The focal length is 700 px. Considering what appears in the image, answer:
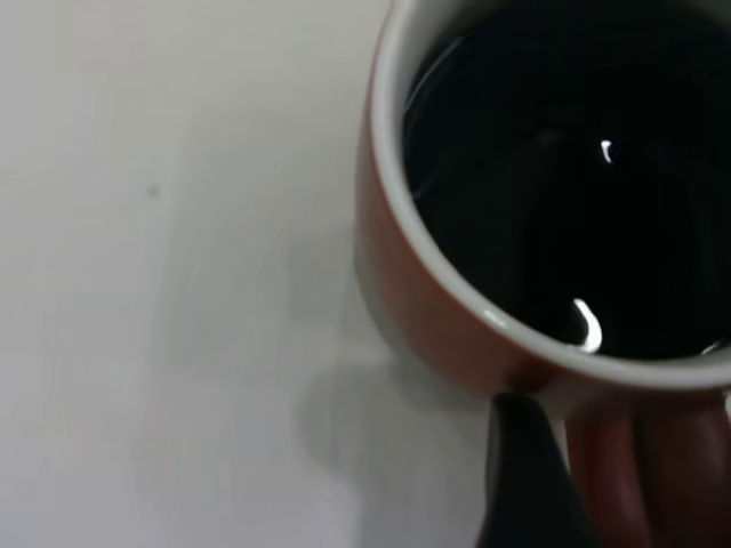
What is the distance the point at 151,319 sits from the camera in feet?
0.68

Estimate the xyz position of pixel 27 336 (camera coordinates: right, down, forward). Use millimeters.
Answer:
(-102, 16, 209)

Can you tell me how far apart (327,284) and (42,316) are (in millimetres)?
86

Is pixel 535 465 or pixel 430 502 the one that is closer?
pixel 535 465

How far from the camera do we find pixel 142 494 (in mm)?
198

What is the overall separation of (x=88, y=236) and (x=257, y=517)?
97 millimetres

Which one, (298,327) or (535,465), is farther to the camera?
(298,327)

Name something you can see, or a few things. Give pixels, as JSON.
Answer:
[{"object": "handle", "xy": [634, 468]}]

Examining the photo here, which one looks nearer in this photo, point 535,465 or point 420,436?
point 535,465

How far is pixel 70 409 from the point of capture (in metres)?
0.20

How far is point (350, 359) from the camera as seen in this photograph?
197mm

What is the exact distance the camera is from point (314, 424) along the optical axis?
0.641ft

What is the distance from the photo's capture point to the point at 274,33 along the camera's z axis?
0.22 m

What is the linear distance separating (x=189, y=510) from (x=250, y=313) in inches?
2.24

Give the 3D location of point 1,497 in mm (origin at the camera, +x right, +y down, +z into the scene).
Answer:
(-106, 61, 201)

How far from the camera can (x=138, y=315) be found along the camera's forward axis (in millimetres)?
207

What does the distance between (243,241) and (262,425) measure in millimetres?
53

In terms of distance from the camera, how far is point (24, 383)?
0.21 metres
